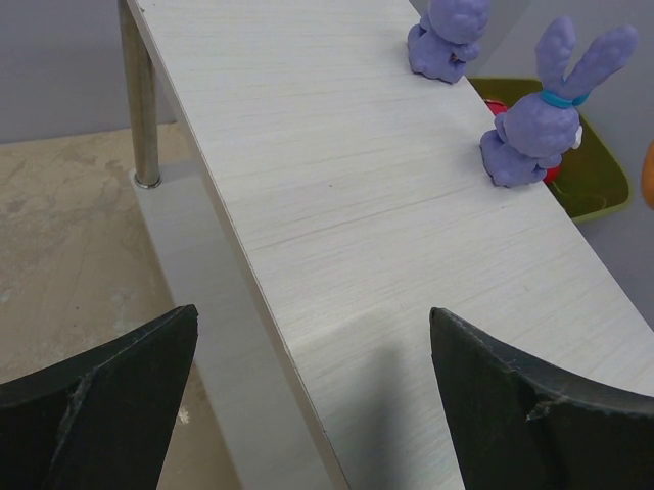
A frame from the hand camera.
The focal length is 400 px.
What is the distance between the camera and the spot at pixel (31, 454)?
6.6 centimetres.

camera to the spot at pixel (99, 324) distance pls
44.1 centimetres.

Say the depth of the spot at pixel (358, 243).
18.1 centimetres.

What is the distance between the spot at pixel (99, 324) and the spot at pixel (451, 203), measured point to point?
41.1 centimetres.

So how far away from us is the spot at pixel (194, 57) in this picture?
20.1 centimetres.

